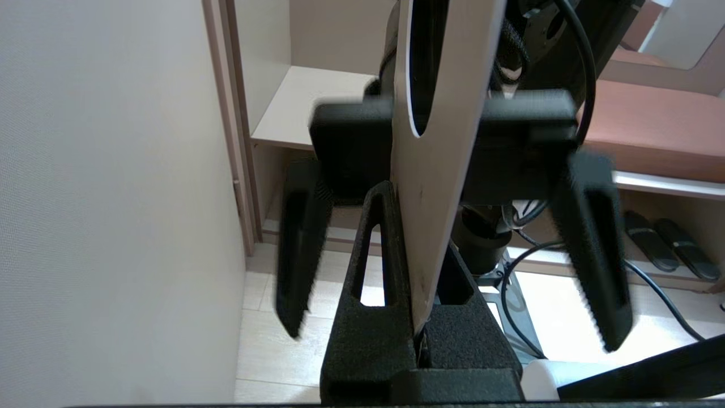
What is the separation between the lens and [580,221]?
131 millimetres

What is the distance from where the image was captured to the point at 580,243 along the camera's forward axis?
13.0 cm

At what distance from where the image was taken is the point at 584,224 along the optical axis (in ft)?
0.426

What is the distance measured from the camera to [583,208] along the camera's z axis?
0.433ft

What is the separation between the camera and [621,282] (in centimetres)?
11.9

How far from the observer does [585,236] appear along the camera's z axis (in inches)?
5.05

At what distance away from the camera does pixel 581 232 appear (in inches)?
5.12

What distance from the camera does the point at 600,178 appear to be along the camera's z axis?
137 mm

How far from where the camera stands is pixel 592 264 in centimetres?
12.5
